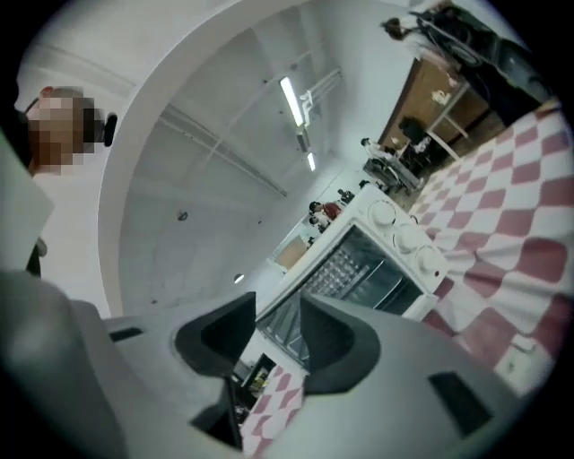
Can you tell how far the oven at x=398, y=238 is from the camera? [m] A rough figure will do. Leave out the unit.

0.2

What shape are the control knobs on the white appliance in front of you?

Round

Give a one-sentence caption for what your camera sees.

A gripper faces a white appliance with a glass door on a checkered tablecloth, with people in the room behind.

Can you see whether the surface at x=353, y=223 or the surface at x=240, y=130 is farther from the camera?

surface at x=240, y=130

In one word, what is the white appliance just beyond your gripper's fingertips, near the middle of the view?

Oven

